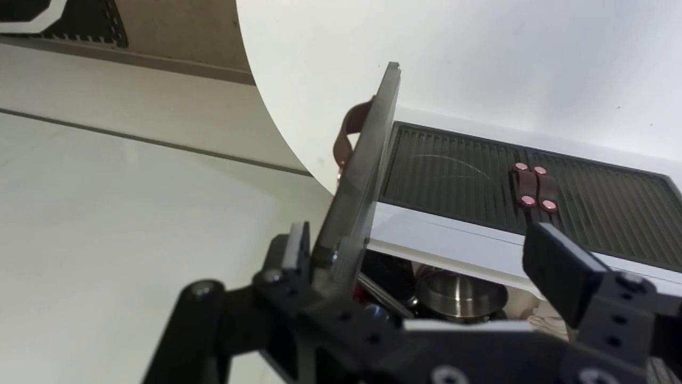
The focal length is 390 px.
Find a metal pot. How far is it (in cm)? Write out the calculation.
Position in the image: (461, 294)
Edge pixels: (415, 287), (502, 310)
Apparent size = √((502 − 415)² + (310 − 287)²) = 90 px
Real size ≈ 10.3 cm
Distance = focal length × real size ÷ apparent size = 390 × 10.3 ÷ 90 = 44.6 cm
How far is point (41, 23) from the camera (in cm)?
170.9
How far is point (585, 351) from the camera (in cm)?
7.7
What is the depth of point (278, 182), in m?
1.06
